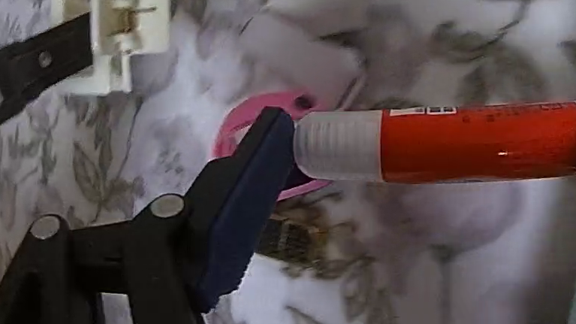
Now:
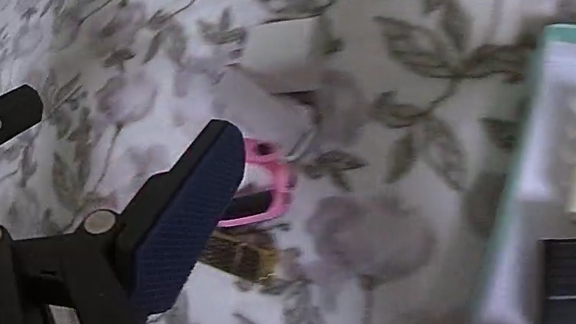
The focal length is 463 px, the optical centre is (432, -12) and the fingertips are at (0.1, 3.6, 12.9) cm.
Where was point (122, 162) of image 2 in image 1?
[146, 140]
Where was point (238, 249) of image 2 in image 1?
[283, 228]
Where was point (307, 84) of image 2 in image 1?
[350, 23]
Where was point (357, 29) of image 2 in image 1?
out of view
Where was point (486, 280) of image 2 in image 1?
out of view
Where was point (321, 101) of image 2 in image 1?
[368, 42]
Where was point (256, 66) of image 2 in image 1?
[289, 7]
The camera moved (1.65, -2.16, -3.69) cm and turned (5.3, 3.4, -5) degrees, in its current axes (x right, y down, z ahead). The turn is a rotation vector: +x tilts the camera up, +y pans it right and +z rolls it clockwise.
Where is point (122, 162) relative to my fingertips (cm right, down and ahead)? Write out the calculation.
Same point in image 1: (146, 140)
Lens distortion: too large to triangulate
Estimated depth ≈ 24.8 cm
Right of the camera ≈ -21.2 cm
Down from the camera ≈ 11.8 cm
From the fingertips = (right, down, depth) - fingertips = (-21.2, 11.8, 24.8) - (0.1, 3.6, 12.9) = (-21.3, 8.2, 11.9) cm
Between the fingers? no
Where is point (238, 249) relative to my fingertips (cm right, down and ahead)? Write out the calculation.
Same point in image 1: (283, 228)
Lens distortion: too large to triangulate
Estimated depth ≈ 20.5 cm
Right of the camera ≈ -10.5 cm
Down from the camera ≈ 14.0 cm
From the fingertips = (right, down, depth) - fingertips = (-10.5, 14.0, 20.5) - (0.1, 3.6, 12.9) = (-10.6, 10.4, 7.6) cm
Between the fingers? no
